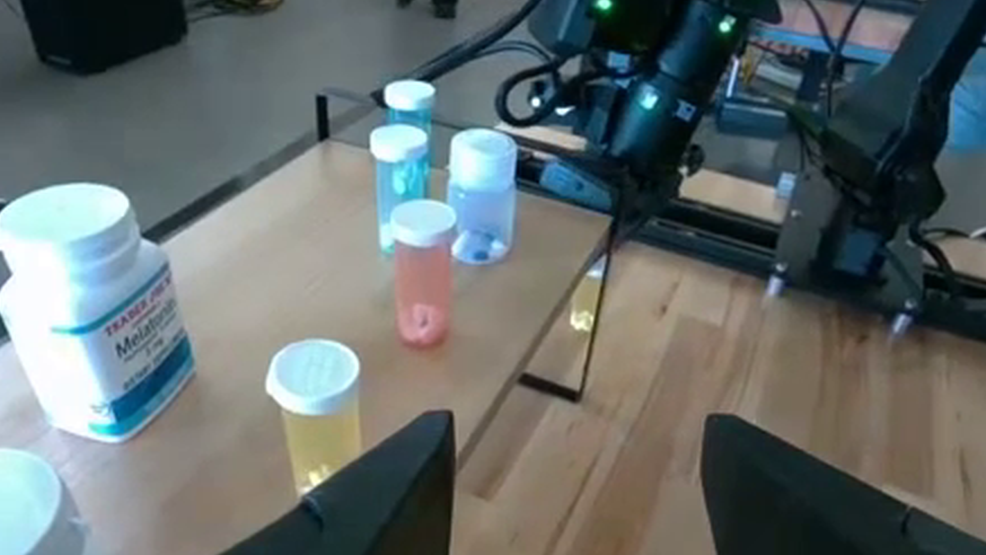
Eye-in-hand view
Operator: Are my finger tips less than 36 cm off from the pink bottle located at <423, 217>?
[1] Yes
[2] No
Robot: [1] Yes
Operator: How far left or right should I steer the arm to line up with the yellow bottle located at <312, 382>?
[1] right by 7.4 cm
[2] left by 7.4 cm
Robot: [2] left by 7.4 cm
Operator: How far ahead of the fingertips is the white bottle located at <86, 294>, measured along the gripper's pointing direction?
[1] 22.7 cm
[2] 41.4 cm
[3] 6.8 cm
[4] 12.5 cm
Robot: [4] 12.5 cm
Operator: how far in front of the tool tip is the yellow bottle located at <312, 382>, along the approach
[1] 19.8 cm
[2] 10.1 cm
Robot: [2] 10.1 cm
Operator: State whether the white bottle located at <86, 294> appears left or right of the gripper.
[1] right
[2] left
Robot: [2] left
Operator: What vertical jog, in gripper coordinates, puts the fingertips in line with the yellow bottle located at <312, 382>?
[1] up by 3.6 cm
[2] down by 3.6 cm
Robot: [2] down by 3.6 cm
